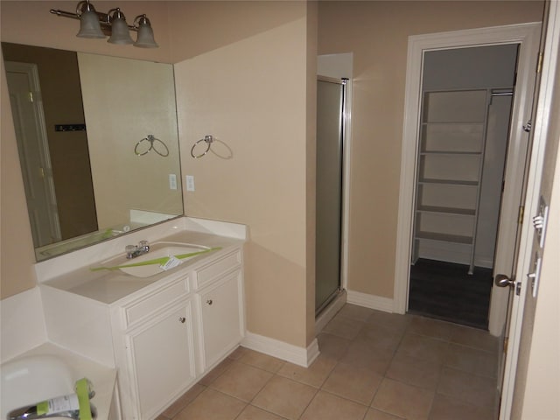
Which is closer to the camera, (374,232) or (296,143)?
(296,143)

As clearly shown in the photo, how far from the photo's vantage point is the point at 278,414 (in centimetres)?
220

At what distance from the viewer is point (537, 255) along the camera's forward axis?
1184 mm

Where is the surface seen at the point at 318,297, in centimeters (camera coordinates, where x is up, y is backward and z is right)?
(-69, -310, 30)

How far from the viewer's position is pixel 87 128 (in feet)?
7.23

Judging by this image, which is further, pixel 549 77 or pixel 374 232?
pixel 374 232

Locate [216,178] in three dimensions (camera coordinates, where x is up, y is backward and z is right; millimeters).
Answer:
(209, -2678, -426)

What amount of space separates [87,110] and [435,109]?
3.47m

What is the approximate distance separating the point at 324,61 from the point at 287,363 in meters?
2.32

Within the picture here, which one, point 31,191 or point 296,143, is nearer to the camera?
point 31,191

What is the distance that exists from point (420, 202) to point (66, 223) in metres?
3.65

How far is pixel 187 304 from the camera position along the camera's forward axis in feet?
7.27

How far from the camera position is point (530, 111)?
101 inches

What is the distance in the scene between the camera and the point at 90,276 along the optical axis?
2.06m

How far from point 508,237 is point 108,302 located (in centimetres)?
259

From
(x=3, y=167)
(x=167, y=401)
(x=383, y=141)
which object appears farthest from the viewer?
(x=383, y=141)

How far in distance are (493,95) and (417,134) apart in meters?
1.60

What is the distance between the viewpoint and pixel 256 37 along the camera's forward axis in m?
2.34

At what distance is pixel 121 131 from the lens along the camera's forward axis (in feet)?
7.89

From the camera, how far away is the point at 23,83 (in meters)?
1.85

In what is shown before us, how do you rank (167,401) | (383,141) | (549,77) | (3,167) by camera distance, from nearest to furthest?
(549,77) < (3,167) < (167,401) < (383,141)

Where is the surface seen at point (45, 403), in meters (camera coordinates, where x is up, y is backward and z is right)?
(-0.79, -1.62, -0.95)

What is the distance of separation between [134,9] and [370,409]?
2674 millimetres
